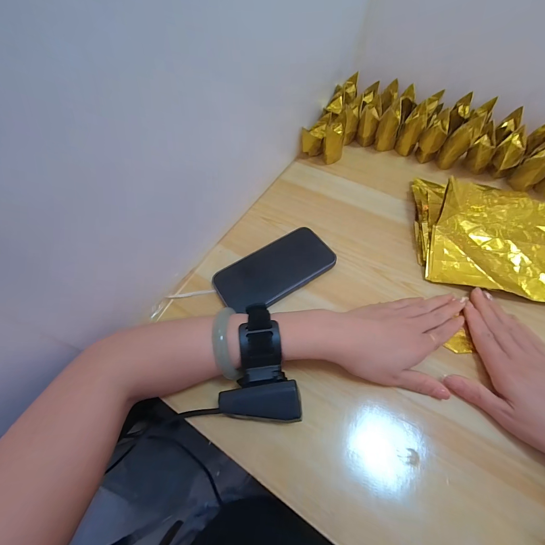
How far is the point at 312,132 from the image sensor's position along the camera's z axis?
17.65 inches

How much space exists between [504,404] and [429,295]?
0.121 meters

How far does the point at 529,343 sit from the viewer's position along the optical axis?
0.863 feet

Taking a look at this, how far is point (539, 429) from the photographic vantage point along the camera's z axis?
0.712 feet

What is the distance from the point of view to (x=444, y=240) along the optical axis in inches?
12.80

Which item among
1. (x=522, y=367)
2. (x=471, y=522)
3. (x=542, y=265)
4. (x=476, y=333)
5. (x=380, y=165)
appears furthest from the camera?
(x=380, y=165)

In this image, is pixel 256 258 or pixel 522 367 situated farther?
pixel 256 258

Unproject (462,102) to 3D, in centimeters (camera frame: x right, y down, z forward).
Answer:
(30.4, -27.2, 43.3)

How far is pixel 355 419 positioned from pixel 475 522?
4.24 inches

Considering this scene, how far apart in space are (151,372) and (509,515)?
311 mm

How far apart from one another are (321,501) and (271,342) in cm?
13.2

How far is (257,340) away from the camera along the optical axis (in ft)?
0.754

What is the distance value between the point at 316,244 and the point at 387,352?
15.7 cm

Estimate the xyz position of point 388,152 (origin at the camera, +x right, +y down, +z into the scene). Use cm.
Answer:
(20.1, -20.8, 46.7)

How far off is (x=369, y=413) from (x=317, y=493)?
0.079 m

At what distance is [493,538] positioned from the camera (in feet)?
0.673

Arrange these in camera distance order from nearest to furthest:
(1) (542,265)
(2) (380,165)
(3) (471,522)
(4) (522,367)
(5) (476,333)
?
(3) (471,522) → (4) (522,367) → (5) (476,333) → (1) (542,265) → (2) (380,165)

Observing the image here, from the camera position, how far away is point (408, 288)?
325mm

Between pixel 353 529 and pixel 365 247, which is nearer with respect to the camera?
pixel 353 529

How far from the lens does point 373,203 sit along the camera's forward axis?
408mm

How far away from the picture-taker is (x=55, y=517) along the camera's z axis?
14.8 centimetres

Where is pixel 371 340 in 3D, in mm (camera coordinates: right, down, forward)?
(91, 63, 249)

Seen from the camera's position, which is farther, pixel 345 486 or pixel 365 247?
pixel 365 247
